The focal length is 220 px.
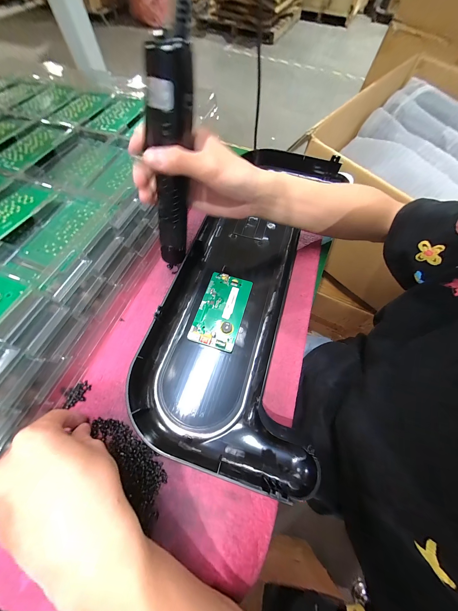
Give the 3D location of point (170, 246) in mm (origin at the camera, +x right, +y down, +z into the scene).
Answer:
(-75, -75, 276)

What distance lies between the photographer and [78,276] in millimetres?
219

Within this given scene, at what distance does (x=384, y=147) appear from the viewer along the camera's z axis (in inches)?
22.94

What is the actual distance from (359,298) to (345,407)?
1.234ft

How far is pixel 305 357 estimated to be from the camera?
0.492 meters

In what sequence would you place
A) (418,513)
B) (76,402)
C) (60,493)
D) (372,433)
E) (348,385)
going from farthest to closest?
(348,385), (372,433), (76,402), (418,513), (60,493)

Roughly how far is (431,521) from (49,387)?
376mm

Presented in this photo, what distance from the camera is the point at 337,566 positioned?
714 millimetres

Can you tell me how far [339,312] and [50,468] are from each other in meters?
0.705

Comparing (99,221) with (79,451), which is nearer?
(79,451)

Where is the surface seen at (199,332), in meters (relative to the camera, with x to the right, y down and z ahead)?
(-0.039, 0.035, 0.278)

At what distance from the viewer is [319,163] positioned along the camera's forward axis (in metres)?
0.402

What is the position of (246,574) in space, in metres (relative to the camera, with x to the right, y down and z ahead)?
(0.016, 0.247, 0.196)

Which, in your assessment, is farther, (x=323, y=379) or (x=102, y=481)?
(x=323, y=379)

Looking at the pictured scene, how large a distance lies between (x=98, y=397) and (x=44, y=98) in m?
0.498

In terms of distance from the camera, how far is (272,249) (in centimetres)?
39.2

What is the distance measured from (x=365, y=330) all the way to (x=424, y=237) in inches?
19.38

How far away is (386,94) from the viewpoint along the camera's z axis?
600 mm

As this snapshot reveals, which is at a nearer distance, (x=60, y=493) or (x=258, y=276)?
(x=60, y=493)

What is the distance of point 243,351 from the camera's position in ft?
0.902

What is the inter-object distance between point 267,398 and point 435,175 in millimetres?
701

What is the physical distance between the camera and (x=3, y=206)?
0.254 meters

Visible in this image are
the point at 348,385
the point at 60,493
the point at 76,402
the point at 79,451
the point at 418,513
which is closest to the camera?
the point at 60,493
